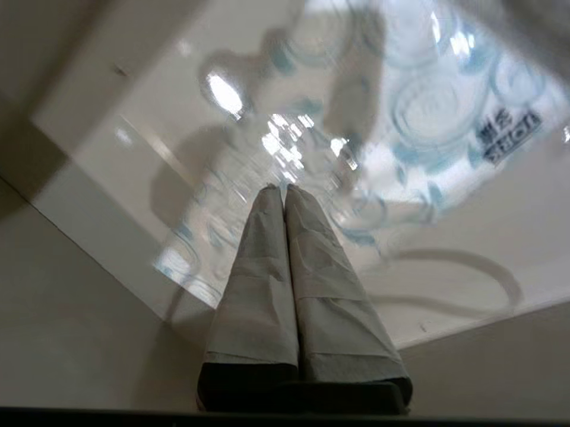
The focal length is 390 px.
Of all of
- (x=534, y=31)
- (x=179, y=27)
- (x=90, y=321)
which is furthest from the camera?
(x=90, y=321)

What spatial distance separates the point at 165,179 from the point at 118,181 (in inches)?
1.36

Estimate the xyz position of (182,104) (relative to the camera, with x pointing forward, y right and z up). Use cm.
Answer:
(19.9, -5.4, 5.8)

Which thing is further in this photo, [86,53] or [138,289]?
[138,289]

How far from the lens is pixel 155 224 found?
0.249 metres

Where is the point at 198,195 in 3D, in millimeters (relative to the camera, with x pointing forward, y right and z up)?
(193, -45, 9)

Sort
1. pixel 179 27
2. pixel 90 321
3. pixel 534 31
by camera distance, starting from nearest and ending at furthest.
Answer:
1. pixel 534 31
2. pixel 179 27
3. pixel 90 321

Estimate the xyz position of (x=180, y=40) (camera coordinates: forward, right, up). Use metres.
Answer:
(0.181, -0.050, 0.083)

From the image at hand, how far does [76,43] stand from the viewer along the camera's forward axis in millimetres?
189

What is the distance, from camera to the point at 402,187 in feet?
0.521

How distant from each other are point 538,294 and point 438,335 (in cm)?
5.9

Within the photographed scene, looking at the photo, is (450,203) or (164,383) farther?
(164,383)

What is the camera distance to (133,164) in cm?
22.6

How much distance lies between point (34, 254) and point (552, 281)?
1.012 ft

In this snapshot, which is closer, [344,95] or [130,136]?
[344,95]

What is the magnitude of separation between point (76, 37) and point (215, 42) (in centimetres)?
7.4

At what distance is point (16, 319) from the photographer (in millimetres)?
225

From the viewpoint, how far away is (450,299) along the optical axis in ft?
0.736

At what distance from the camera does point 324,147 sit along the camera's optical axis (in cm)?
16.0

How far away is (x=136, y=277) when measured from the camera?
0.283m

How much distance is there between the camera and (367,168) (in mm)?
159

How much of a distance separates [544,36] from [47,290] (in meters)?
0.292

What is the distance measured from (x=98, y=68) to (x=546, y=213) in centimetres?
23.1
